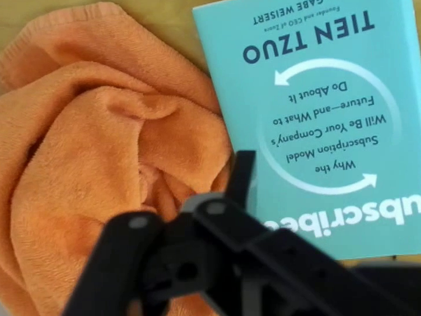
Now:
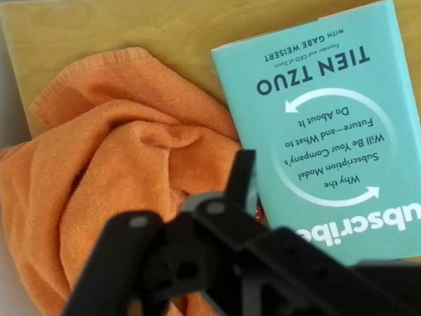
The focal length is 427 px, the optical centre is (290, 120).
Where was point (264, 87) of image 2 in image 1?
[251, 54]
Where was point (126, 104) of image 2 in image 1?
[94, 66]
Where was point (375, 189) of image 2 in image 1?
[373, 177]
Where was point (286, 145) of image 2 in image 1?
[274, 122]
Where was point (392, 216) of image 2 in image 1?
[389, 208]
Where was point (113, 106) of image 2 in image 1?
[78, 68]
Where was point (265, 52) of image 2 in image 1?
[254, 13]
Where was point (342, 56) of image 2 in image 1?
[342, 21]
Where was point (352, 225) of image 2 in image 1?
[344, 216]
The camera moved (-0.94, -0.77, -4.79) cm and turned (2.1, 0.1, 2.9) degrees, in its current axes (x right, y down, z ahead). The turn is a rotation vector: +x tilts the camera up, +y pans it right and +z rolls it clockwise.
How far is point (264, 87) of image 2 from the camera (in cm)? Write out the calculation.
Match in image 1: (251, 54)
Lens distortion: small
Without the rotation = (251, 54) rotated by (-2.1, -0.1, -2.9) degrees = (248, 72)
Parallax in x = 248 - 264 = -16 px
Pixels from centre = 248 - 290 = -42 px
Depth = (focal length · move right - pixels from centre · move ahead) / parallax = (427 · (-0.94) - (-42) · (-4.79)) / (-16) = (-401.38 - 201.18) / (-16) = -602.56 / (-16) = 37.7 cm
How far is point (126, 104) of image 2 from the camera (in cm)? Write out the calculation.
Match in image 1: (94, 66)
Lens distortion: small
Without the rotation = (94, 66) rotated by (-2.1, -0.1, -2.9) degrees = (92, 92)
Parallax in x = 92 - 126 = -34 px
Pixels from centre = 92 - 290 = -198 px
Depth = (focal length · move right - pixels from centre · move ahead) / parallax = (427 · (-0.94) - (-198) · (-4.79)) / (-34) = (-401.38 - 948.42) / (-34) = -1349.8 / (-34) = 39.7 cm
